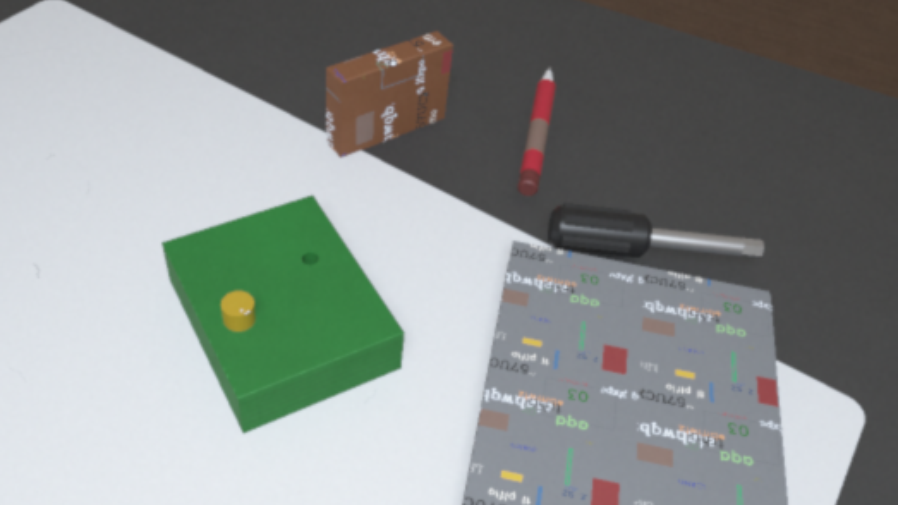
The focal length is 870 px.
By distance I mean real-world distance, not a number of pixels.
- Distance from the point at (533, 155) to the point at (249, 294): 7in
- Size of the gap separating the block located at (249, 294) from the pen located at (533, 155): 4in
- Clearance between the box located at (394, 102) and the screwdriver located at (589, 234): 4in
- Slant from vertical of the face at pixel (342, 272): 90°
